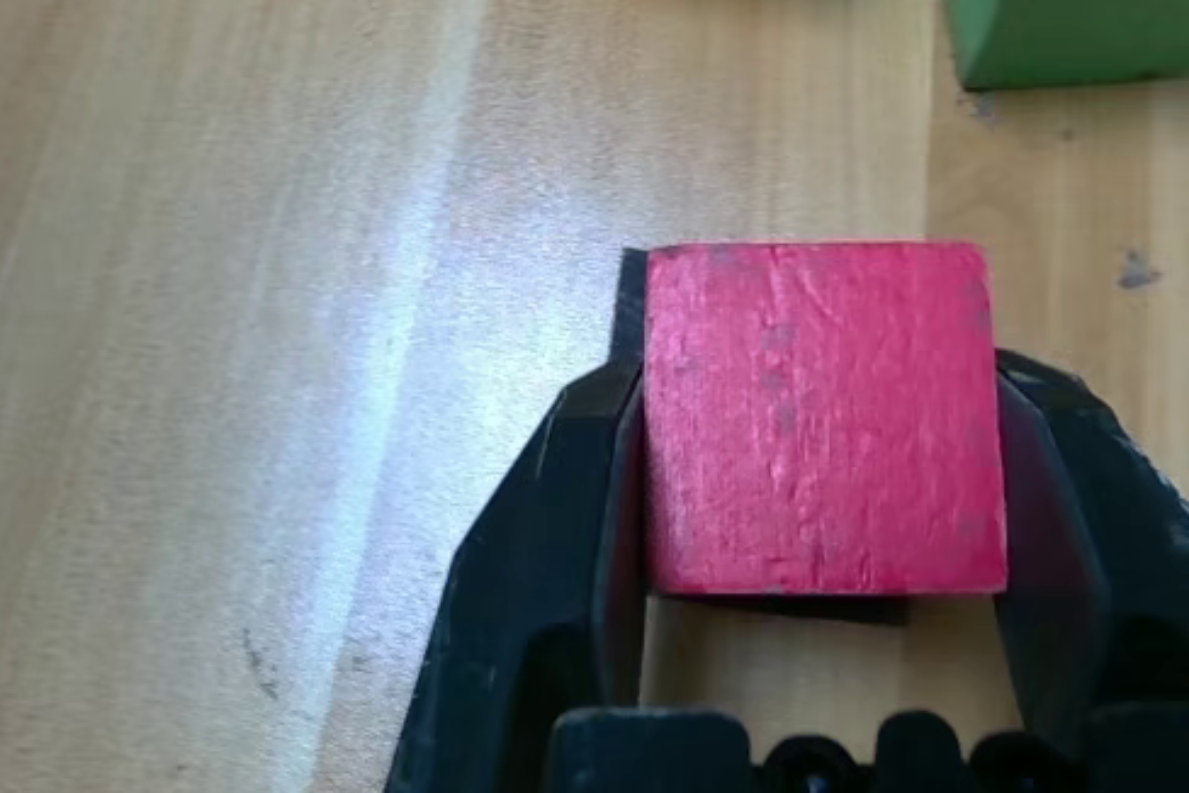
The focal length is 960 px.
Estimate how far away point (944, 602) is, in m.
0.140
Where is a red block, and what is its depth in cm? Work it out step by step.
Pixel: (823, 387)
Endpoints: (647, 419), (995, 419)
Apparent size = 995 − 647 = 348 px
True size ≈ 4.1 cm
Distance = focal length × true size / apparent size = 960 × 4.1 / 348 = 11.3 cm
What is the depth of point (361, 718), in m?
0.132
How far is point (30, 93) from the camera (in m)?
0.163
